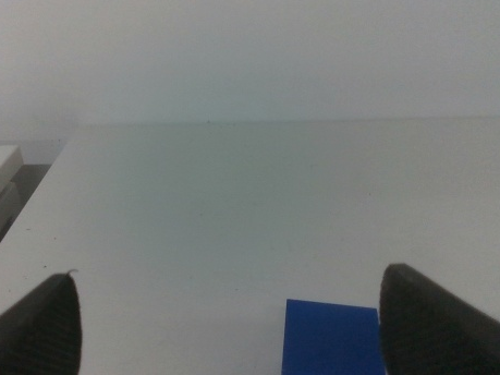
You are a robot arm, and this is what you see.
[request] How far is the blue cube near (332, 337) from where the picture was taken (centimetres)? Round it.
[reply] about 27 centimeters
[request] Give the lateral move that would center the gripper on the blue cube near (332, 337). (Unit: centimetres) Round it.
[reply] right 6 centimeters
